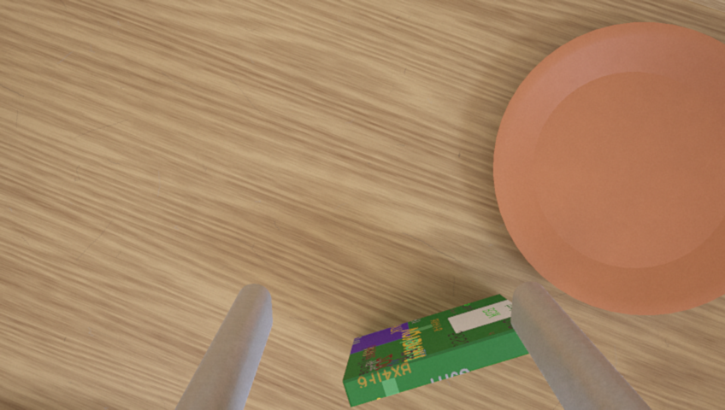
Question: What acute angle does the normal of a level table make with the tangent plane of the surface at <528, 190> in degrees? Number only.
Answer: 64

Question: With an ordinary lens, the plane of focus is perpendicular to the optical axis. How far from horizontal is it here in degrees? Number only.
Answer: 4

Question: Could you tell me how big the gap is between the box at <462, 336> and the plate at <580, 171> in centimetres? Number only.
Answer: 2

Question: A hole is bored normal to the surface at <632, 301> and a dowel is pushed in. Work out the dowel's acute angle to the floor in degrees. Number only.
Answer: 65

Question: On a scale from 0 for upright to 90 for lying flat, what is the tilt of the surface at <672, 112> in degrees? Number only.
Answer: 90

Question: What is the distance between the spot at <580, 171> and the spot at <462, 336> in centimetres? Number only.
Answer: 10

